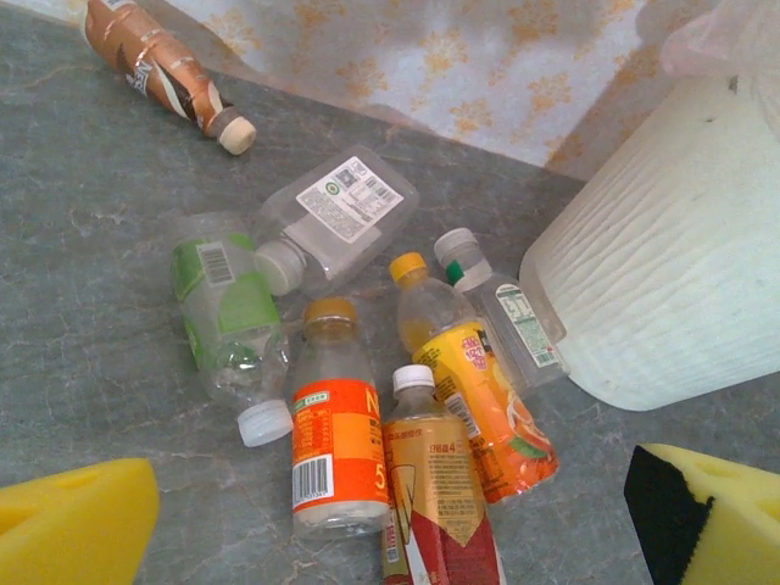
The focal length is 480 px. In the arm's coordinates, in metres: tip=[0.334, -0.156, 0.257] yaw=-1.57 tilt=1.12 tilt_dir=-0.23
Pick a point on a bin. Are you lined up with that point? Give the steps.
Bin: at (669, 268)
Spot straight below the gripper: (215, 573)
Gap right in the image ≈ 0.273 m
Gap up in the image ≈ 0.200 m
Image right, in the arm's axes = (cos(yaw), sin(yaw)) = (cos(-1.57), sin(-1.57)) = (0.001, -1.000)
Image up, in the arm's axes = (-sin(yaw), cos(yaw)) = (1.000, 0.001)
Move = gap right * image right + gap up * image up = 0.273 * (0.001, -1.000) + 0.200 * (1.000, 0.001) = (0.200, -0.273) m
Goal = tip + move = (0.334, -0.156) + (0.200, -0.273) = (0.534, -0.429) m
Distance to move = sqrt(0.200^2 + (-0.273)^2) = 0.338 m
Lined up (within 0.02 m)? 0.338 >= 0.02, so no
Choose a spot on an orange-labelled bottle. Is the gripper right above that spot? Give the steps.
Orange-labelled bottle: at (335, 427)
Spot straight below the gripper: (215, 573)
Gap right in the image ≈ 0.048 m
Gap up in the image ≈ 0.075 m
Image right, in the arm's axes = (cos(yaw), sin(yaw)) = (cos(-1.57), sin(-1.57)) = (0.001, -1.000)
Image up, in the arm's axes = (-sin(yaw), cos(yaw)) = (1.000, 0.001)
Move = gap right * image right + gap up * image up = 0.048 * (0.001, -1.000) + 0.075 * (1.000, 0.001) = (0.075, -0.048) m
Goal = tip + move = (0.334, -0.156) + (0.075, -0.048) = (0.409, -0.204) m
Distance to move = sqrt(0.075^2 + (-0.048)^2) = 0.089 m
Lined up (within 0.02 m)? 0.089 >= 0.02, so no
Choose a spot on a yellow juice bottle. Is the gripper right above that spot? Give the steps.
Yellow juice bottle: at (482, 389)
Spot straight below the gripper: (215, 573)
Gap right in the image ≈ 0.157 m
Gap up in the image ≈ 0.119 m
Image right, in the arm's axes = (cos(yaw), sin(yaw)) = (cos(-1.57), sin(-1.57)) = (0.001, -1.000)
Image up, in the arm's axes = (-sin(yaw), cos(yaw)) = (1.000, 0.001)
Move = gap right * image right + gap up * image up = 0.157 * (0.001, -1.000) + 0.119 * (1.000, 0.001) = (0.119, -0.157) m
Goal = tip + move = (0.334, -0.156) + (0.119, -0.157) = (0.453, -0.313) m
Distance to move = sqrt(0.119^2 + (-0.157)^2) = 0.197 m
Lined up (within 0.02 m)? 0.197 >= 0.02, so no
